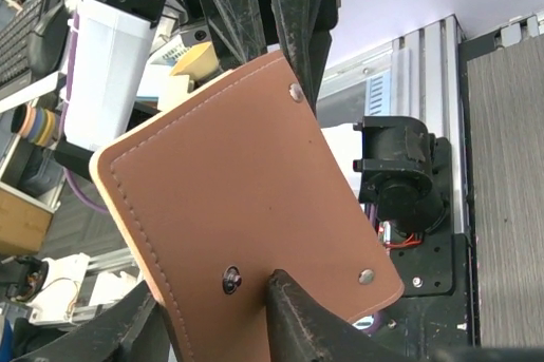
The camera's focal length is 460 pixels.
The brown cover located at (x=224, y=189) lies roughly three centimetres from the fingertips.
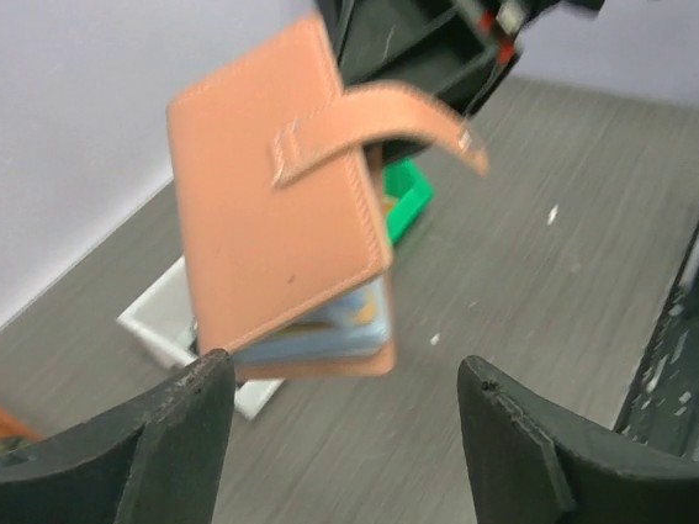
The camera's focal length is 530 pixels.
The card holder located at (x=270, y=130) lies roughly eight centimetres from the fingertips.
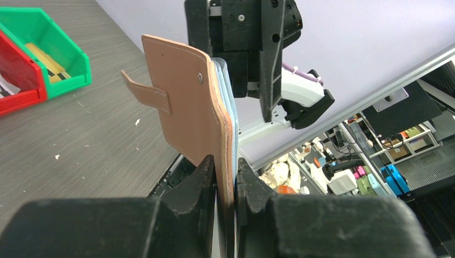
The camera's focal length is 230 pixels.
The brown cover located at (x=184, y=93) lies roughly five centimetres from the fingertips.
